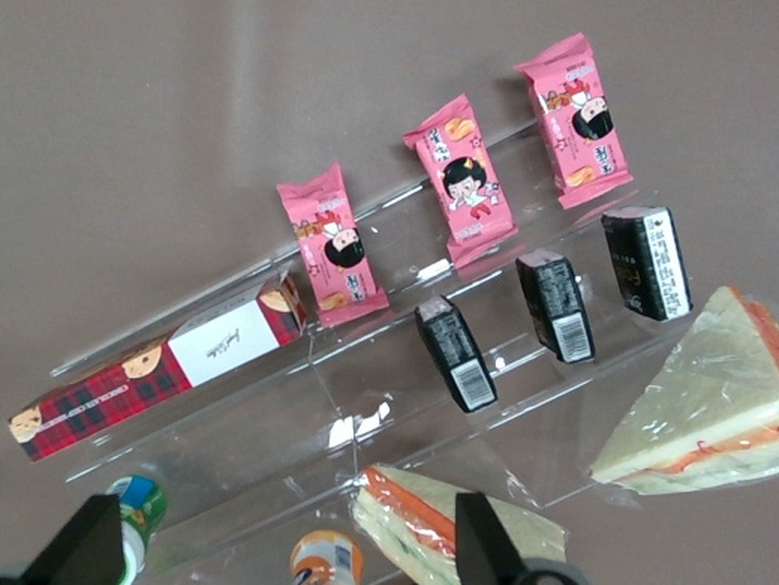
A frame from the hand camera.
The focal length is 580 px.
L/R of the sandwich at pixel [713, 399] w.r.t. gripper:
right
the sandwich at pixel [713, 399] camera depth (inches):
12.6
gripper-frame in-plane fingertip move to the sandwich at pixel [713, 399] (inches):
right 8.8 / down 0.9
